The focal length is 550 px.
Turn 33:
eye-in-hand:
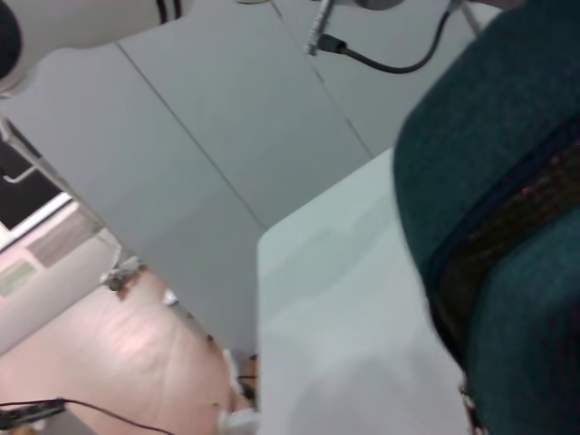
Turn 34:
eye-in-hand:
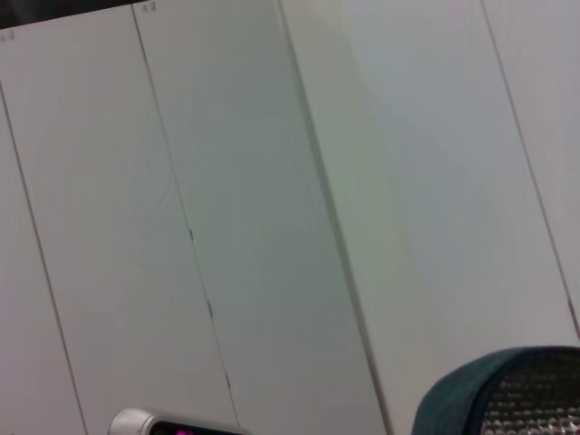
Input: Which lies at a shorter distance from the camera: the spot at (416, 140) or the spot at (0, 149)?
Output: The spot at (416, 140)
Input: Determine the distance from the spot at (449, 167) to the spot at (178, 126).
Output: 94 centimeters
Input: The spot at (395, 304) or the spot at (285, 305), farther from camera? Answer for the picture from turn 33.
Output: The spot at (285, 305)
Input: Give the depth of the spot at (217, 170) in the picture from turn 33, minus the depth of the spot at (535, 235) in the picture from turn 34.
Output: 88 centimeters
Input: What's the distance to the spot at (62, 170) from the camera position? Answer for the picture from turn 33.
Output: 153 centimeters
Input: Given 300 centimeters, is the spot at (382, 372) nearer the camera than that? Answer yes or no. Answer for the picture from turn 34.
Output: Yes
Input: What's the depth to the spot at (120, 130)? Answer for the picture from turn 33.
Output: 150 centimeters
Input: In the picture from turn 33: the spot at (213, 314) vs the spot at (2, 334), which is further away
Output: The spot at (2, 334)
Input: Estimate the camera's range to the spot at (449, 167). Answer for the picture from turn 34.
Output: 81 centimeters
